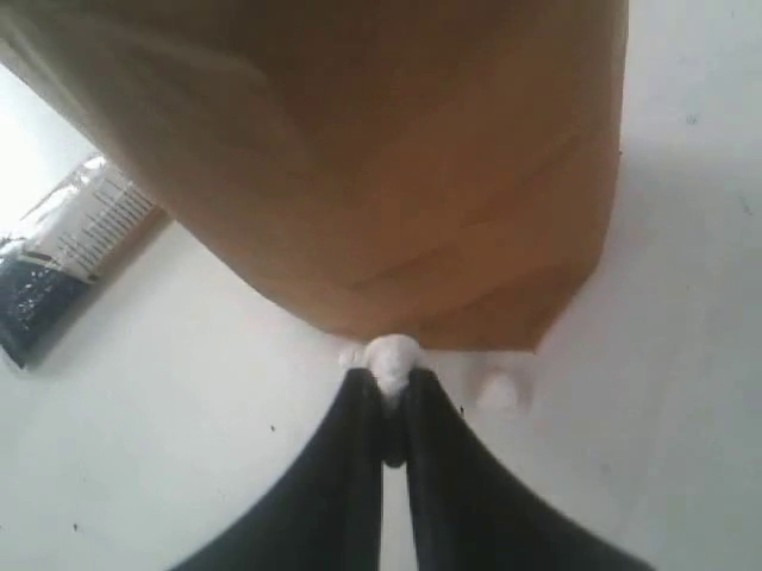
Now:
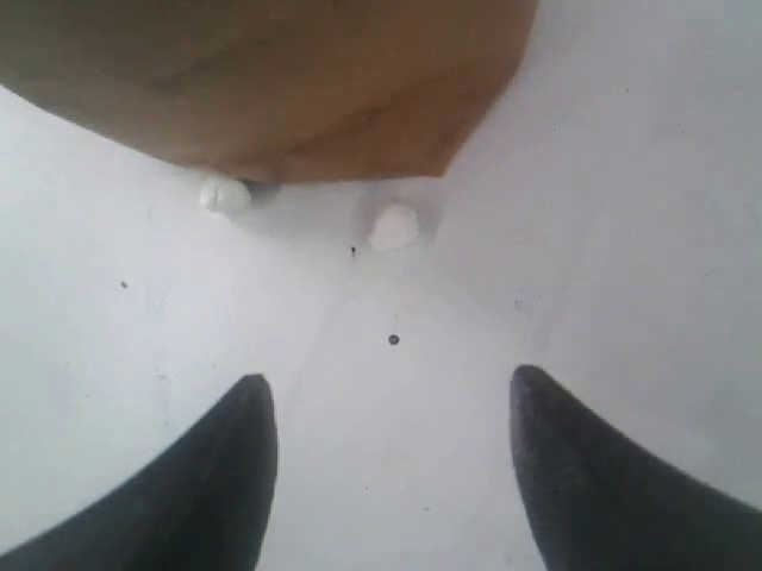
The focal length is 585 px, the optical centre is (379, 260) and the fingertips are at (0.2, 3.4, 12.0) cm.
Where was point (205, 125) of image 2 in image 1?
[369, 308]
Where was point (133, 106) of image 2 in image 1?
[328, 295]
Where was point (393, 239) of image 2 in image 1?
[497, 403]
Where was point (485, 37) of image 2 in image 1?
[572, 247]
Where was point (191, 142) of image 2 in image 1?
[349, 318]
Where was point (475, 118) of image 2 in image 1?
[561, 305]
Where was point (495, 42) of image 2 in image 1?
[580, 249]
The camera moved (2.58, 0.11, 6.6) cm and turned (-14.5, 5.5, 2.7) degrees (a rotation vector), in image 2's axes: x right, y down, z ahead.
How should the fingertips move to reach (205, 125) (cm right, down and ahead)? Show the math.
In image 1: (369, 308)
Lens distortion: small
Without the rotation = (369, 308) rotated by (14.5, -5.5, -2.7) degrees = (311, 160)
Parallax in x = 311 − 205 = 106 px
Pixels from centre = 311 − 379 = -68 px
Depth = (focal length × move right − pixels from centre × move ahead) ÷ parallax = (585 × 2.58 − (-68) × 6.6) ÷ 106 = (1509.3 − (-448.8)) ÷ 106 = 1958.1 ÷ 106 = 18.5 cm
Right of the camera = (x − centre x) × depth ÷ focal length = (205 − 379) × 18.5 ÷ 585 = -5.5 cm
Down from the camera = (y − centre y) × depth ÷ focal length = (125 − 260) × 18.5 ÷ 585 = -4.3 cm
Offset = (right, down, depth) − fingertips = (-5.5, -4.3, 18.5) − (0.2, 3.4, 12.0) = (-5.7, -7.7, 6.5) cm
If I closed now, would that point be between the fingertips? no
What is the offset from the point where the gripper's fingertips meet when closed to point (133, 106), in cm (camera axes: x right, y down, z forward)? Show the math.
In image 1: (328, 295)
Lens distortion: small
Without the rotation = (328, 295) rotated by (14.5, -5.5, -2.7) degrees = (267, 149)
Parallax in x = 267 − 133 = 134 px
Pixels from centre = 267 − 379 = -112 px
Depth = (focal length × move right − pixels from centre × move ahead) ÷ parallax = (585 × 2.58 − (-112) × 6.6) ÷ 134 = (1509.3 − (-739.2)) ÷ 134 = 2248.5 ÷ 134 = 16.8 cm
Right of the camera = (x − centre x) × depth ÷ focal length = (133 − 379) × 16.8 ÷ 585 = -7.1 cm
Down from the camera = (y − centre y) × depth ÷ focal length = (106 − 260) × 16.8 ÷ 585 = -4.4 cm
Offset = (right, down, depth) − fingertips = (-7.1, -4.4, 16.8) − (0.2, 3.4, 12.0) = (-7.3, -7.8, 4.8) cm
If I closed now, would that point be between the fingertips? no
